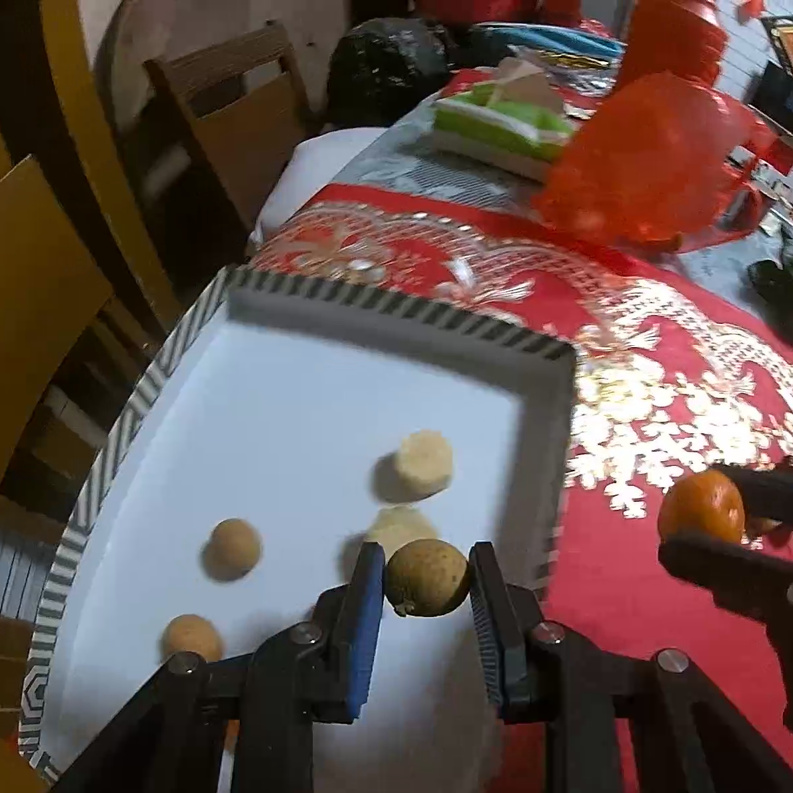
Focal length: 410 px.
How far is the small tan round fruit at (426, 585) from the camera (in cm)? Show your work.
True span ≈ 2.2 cm
Opposite edges: (426, 539), (426, 616)
Span in the image = 616 − 539 = 77 px
Distance from the camera = focal length × true span / span in the image = 410 × 2.2 / 77 = 11.7 cm
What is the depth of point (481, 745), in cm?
15.1
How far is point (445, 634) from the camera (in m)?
0.177
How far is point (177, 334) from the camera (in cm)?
19.9
